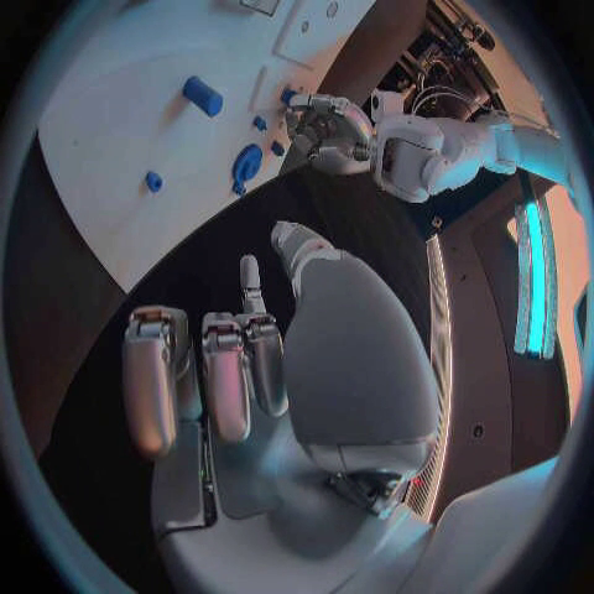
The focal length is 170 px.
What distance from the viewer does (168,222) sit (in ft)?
0.60

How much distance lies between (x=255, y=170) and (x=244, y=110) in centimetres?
10.1

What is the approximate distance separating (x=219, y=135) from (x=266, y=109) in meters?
0.08

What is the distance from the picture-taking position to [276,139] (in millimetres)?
265

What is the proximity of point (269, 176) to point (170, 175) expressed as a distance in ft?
0.88

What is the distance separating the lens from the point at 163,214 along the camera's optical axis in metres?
0.17

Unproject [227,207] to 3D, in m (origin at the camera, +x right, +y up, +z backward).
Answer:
(-0.131, 0.142, -0.304)

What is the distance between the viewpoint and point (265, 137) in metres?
0.24

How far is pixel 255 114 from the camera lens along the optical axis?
17.8 cm

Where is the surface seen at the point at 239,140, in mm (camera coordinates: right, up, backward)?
(-76, 179, -195)

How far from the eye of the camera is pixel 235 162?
22.4cm

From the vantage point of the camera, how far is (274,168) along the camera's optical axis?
35.3 centimetres

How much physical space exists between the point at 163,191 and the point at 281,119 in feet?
0.70

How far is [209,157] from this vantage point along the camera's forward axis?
0.570ft

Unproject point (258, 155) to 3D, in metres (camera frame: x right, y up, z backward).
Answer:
(-0.057, 0.186, -0.237)

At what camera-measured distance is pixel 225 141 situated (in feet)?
0.58
